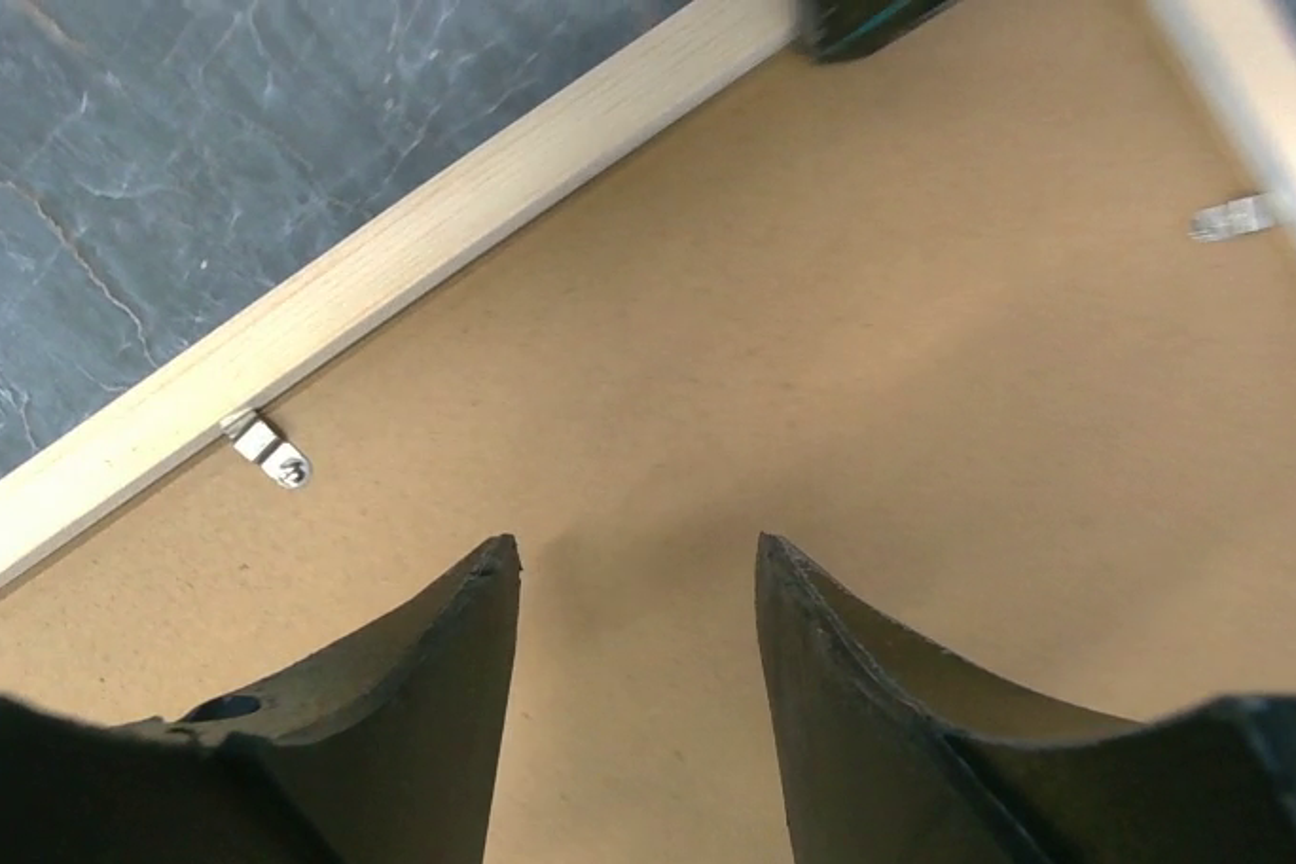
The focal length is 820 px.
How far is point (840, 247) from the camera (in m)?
0.178
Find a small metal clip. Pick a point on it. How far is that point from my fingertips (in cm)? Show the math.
Where the fingertips would meet: at (635, 552), depth ≈ 14.9 cm
Small metal clip: at (258, 440), depth ≈ 17.3 cm
Ahead = object depth - fingertip depth = 17.3 - 14.9 = 2.4 cm
Right of the fingertips ≈ -8.0 cm
Down from the fingertips ≈ -2.1 cm
Distance = sqrt(ahead^2 + right^2 + down^2) = sqrt(2.4^2 + (-8.0)^2 + (-2.1)^2) = 8.6 cm
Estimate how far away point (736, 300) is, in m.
0.178
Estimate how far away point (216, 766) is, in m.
0.046
